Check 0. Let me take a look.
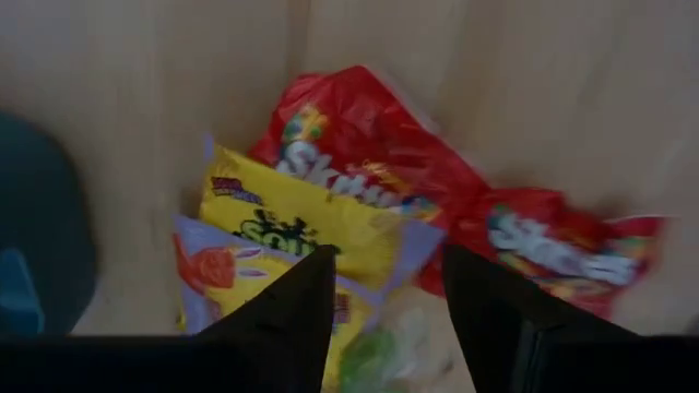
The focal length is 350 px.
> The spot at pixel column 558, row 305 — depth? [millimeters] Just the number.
66
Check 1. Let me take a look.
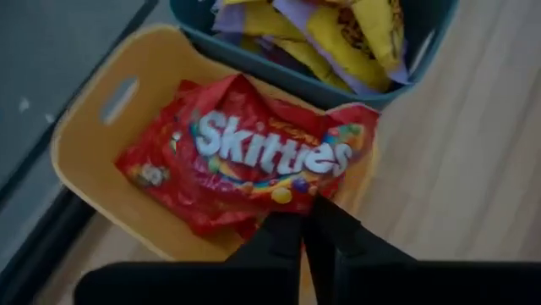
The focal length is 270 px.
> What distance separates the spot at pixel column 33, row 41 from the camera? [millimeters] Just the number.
1388
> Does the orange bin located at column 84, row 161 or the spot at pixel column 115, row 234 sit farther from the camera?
spot at pixel column 115, row 234
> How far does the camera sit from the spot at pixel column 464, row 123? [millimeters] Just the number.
180
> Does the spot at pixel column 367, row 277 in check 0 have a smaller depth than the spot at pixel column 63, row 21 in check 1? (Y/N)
Y.
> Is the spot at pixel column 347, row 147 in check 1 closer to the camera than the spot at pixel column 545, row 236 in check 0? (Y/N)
Y.
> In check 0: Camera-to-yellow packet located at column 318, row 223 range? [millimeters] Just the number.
109
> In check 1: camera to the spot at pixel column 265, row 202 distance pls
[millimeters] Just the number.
92
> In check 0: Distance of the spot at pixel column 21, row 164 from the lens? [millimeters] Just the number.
109
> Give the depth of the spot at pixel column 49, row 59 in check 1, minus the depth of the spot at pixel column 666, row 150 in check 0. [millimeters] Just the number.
1218
